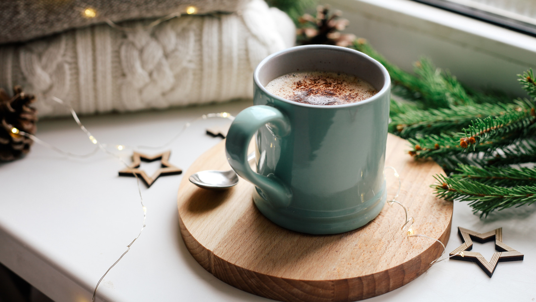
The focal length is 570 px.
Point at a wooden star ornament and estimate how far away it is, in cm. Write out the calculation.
Pixel: (477, 256)
Endpoints: (460, 245), (522, 257)
Apparent span = √((522 - 460)² + (257 - 245)²) = 63 px
Physical span ≈ 4.0 cm
Distance = focal length · physical span / apparent span = 570 · 4.0 / 63 = 36.2 cm
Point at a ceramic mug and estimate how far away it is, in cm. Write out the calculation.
Pixel: (315, 145)
Endpoints: (315, 45), (315, 232)
Apparent span = 232 - 45 = 187 px
Physical span ≈ 11.2 cm
Distance = focal length · physical span / apparent span = 570 · 11.2 / 187 = 34.1 cm
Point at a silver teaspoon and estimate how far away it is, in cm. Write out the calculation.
Pixel: (216, 178)
Endpoints: (192, 183), (254, 157)
Apparent span = √((254 - 192)² + (183 - 157)²) = 67 px
Physical span ≈ 4.6 cm
Distance = focal length · physical span / apparent span = 570 · 4.6 / 67 = 39.1 cm
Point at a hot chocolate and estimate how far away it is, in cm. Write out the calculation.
Pixel: (320, 87)
Endpoints: (266, 86), (376, 91)
Apparent span = √((376 - 266)² + (91 - 86)²) = 110 px
Physical span ≈ 7.2 cm
Distance = focal length · physical span / apparent span = 570 · 7.2 / 110 = 37.3 cm
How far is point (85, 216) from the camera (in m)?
0.389
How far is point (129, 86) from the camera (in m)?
0.467
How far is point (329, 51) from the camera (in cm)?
37.8
